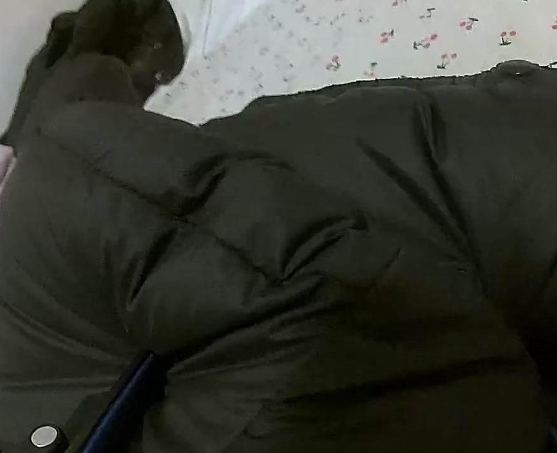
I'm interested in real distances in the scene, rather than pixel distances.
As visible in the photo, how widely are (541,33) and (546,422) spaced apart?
0.639 feet

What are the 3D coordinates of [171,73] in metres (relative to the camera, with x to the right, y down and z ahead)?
(-0.202, -0.282, 0.667)

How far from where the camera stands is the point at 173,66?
666 millimetres

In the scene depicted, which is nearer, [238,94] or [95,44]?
[238,94]

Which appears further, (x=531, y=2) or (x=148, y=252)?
(x=531, y=2)

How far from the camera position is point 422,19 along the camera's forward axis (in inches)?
9.38

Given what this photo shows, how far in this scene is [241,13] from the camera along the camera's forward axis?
55.7 cm

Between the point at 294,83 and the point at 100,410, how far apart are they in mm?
314

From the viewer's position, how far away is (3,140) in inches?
30.78

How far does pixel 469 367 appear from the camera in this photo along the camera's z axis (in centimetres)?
7.1

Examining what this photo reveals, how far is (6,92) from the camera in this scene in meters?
0.830

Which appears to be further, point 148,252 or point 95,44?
point 95,44

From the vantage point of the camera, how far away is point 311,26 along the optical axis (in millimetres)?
374

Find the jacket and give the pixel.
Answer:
[326,244]

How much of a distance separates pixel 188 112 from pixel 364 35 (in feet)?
0.979

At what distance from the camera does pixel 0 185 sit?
51.7 centimetres

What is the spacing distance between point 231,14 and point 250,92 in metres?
0.289

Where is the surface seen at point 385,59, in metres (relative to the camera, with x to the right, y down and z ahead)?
(0.072, -0.119, 0.251)
